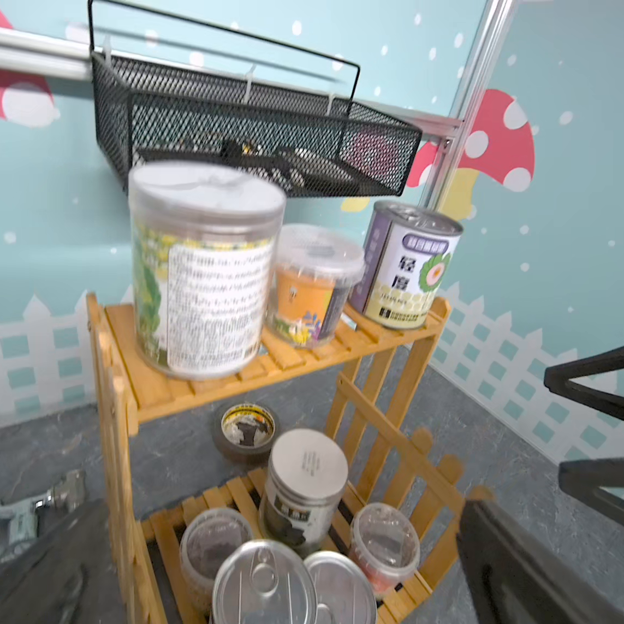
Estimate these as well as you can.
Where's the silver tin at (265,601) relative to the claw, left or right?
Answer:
left
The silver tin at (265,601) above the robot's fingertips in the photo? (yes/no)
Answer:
no
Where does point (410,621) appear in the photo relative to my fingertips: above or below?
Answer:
below
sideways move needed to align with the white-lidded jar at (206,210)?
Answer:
left: 3.4 centimetres
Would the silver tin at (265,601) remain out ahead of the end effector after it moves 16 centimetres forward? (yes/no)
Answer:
no
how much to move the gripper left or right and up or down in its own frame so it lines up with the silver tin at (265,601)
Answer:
left: 1.0 centimetres; down: 19.4 centimetres
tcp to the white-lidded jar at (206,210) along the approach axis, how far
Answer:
approximately 11.0 centimetres
